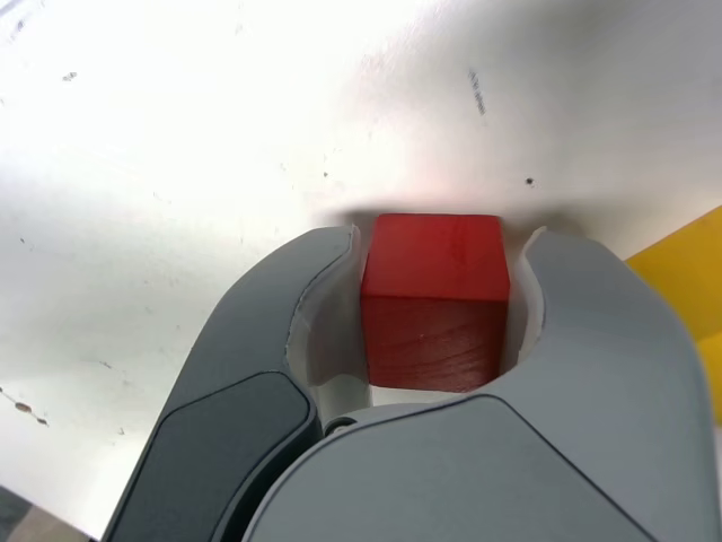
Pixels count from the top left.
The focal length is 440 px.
Input: Let me know the depth of point (546, 381). No need to be exact.
Output: about 64 millimeters
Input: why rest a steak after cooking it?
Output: Resting lets the juices redistribute so less runs out when you cut it.
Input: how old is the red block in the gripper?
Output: Can't tell its age from a photo.
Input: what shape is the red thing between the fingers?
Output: It's roughly a cube.
Input: I want to know how far the spot near (690, 277) is from the camera. No need to be exact.
Output: about 123 millimeters
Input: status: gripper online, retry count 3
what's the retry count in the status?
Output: 3
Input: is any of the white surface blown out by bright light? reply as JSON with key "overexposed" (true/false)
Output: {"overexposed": true}
